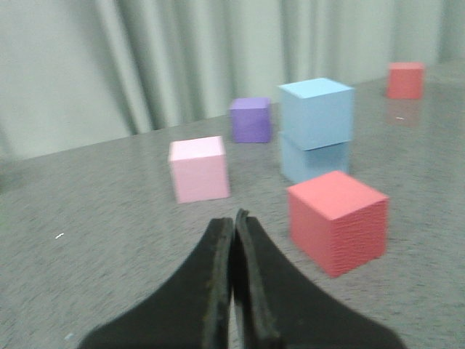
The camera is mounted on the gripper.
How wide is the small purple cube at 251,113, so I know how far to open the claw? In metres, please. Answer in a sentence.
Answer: The small purple cube at 251,113 measures 0.062 metres across.
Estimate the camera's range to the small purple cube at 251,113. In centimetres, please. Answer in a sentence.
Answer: The camera is separated from the small purple cube at 251,113 by 56.3 centimetres.
